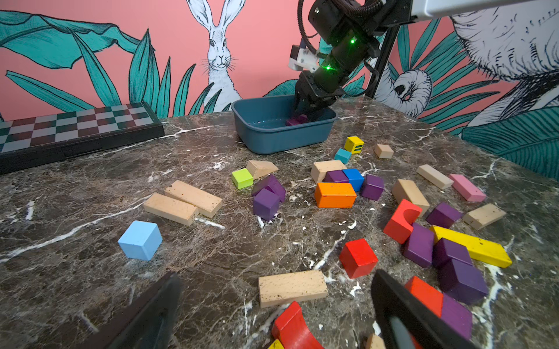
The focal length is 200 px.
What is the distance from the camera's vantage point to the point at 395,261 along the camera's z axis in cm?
26.5

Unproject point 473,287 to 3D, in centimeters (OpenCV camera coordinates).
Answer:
(22.1, 12.3, 21.7)

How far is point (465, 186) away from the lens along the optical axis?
378mm

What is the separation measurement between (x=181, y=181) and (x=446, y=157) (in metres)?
0.611

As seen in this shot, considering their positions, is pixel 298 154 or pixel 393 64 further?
pixel 393 64

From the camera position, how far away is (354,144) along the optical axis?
1.464ft

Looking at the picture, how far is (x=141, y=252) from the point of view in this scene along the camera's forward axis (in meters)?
0.223

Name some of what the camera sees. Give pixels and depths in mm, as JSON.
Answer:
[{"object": "wood bar", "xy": [292, 287], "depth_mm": 213}]

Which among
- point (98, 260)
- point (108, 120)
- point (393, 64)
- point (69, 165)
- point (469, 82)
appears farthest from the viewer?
point (393, 64)

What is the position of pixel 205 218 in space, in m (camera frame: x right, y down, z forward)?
(-0.102, 0.067, 0.287)

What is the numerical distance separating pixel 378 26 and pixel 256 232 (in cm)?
35.0

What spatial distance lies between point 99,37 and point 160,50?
0.374ft

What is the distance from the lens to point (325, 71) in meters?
0.381

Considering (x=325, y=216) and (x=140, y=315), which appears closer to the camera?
(x=140, y=315)

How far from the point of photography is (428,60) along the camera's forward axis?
67.0 centimetres

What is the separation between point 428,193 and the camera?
1.249 ft

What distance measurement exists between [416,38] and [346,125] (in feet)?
1.400

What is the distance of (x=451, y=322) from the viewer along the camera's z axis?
0.637 feet
